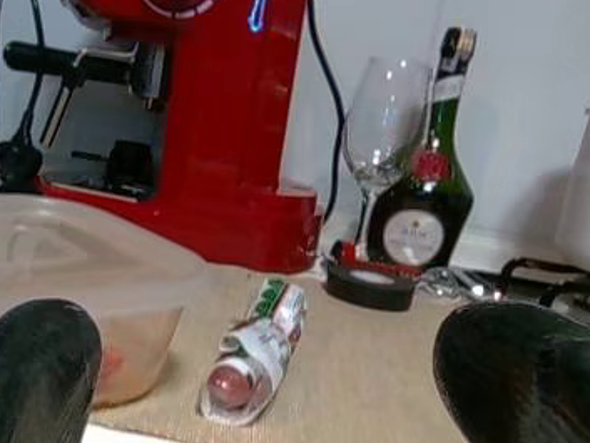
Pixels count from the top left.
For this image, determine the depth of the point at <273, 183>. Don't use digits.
twenty-four inches
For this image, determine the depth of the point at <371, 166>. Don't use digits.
twenty-six inches
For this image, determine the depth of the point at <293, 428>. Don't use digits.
eleven inches
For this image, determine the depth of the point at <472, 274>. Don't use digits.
twenty-seven inches
